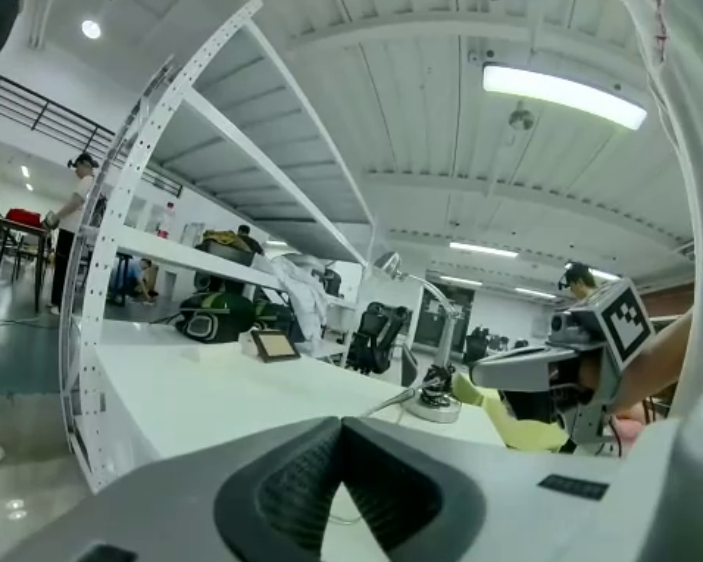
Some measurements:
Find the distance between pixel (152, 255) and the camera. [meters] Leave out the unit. 0.42
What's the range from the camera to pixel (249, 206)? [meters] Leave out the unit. 1.23
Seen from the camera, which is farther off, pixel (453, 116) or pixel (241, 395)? pixel (453, 116)
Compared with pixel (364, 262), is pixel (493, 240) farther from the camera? Yes
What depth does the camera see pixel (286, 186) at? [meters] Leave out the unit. 0.86
